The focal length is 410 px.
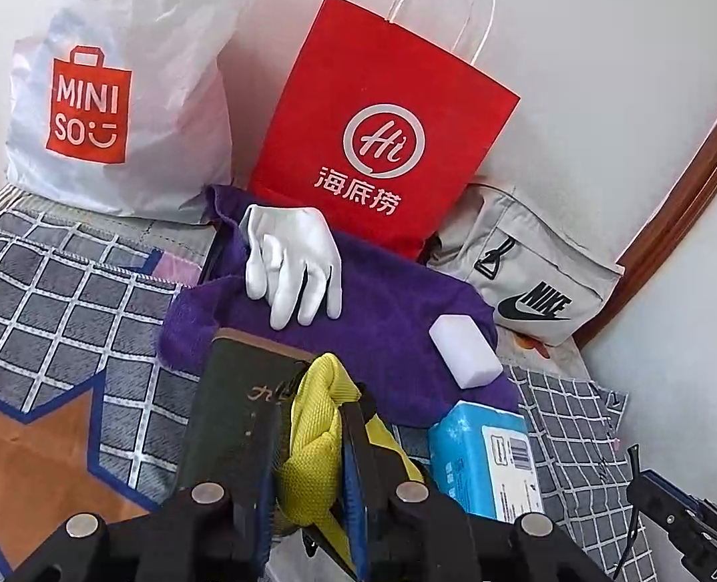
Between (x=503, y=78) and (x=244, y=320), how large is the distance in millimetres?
459

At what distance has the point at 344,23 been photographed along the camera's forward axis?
1.060 ft

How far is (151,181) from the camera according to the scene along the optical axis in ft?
1.09

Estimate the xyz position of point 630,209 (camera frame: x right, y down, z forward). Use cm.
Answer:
(53.1, -16.0, 65.7)

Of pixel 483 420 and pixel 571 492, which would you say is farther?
pixel 571 492

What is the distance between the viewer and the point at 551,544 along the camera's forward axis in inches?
2.33

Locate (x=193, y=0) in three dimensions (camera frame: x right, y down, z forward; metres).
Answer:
(-0.114, -0.221, 0.232)

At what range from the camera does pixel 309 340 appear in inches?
14.74

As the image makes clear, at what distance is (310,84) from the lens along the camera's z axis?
0.36m

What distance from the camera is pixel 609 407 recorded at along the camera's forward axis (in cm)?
62.3

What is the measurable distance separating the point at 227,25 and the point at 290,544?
0.39 metres

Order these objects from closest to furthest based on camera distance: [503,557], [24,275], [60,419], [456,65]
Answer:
[503,557]
[60,419]
[24,275]
[456,65]

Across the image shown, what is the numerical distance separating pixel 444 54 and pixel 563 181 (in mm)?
363

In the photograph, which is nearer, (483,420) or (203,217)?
(483,420)

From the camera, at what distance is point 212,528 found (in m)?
0.06

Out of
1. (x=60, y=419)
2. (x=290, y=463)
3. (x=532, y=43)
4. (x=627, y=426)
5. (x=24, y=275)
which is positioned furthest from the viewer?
(x=627, y=426)

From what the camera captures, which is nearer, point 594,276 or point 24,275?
point 24,275

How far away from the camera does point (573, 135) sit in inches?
21.65

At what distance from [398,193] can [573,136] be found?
34.1cm

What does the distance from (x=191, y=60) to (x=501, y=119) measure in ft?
1.02

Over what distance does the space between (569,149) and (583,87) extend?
108mm

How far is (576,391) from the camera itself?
1.895 ft

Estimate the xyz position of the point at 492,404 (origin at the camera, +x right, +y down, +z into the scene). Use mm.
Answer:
(142, 115, 402)
